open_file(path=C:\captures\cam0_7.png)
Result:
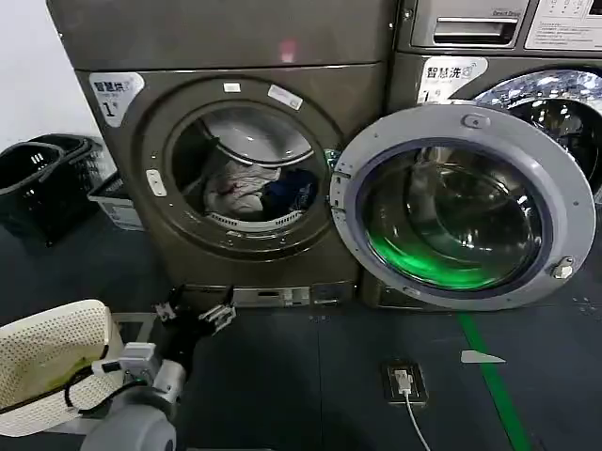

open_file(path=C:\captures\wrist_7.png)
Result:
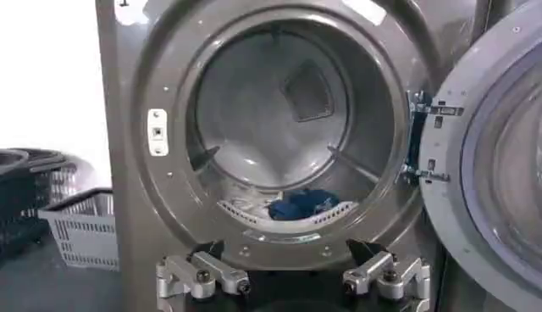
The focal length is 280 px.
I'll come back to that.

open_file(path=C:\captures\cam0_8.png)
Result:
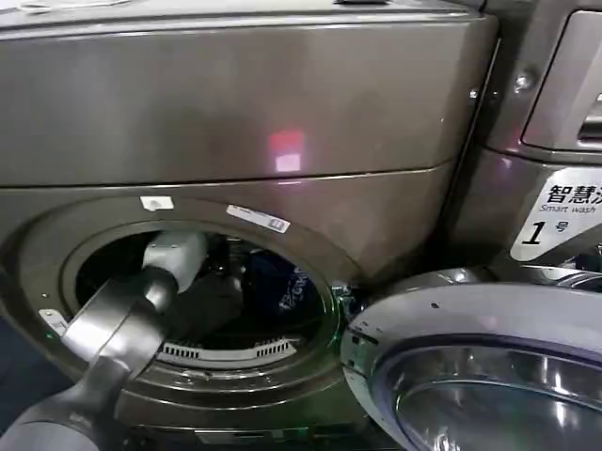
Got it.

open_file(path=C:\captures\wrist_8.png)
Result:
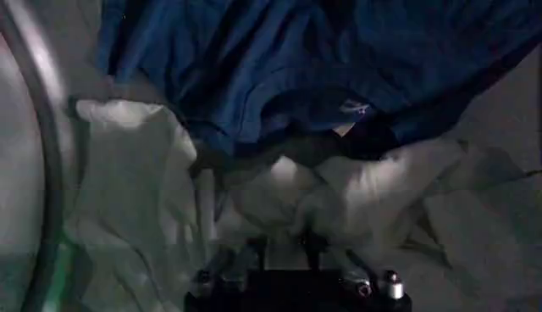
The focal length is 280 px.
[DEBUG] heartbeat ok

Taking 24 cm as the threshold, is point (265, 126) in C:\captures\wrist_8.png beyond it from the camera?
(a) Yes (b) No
b
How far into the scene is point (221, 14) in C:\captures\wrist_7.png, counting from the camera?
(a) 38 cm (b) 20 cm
b
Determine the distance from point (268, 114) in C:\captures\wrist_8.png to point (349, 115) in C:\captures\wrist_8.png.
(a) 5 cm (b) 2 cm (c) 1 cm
a
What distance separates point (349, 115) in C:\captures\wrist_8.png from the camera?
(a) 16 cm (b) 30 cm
a
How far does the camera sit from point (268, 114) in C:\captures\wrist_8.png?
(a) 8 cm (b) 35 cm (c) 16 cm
c
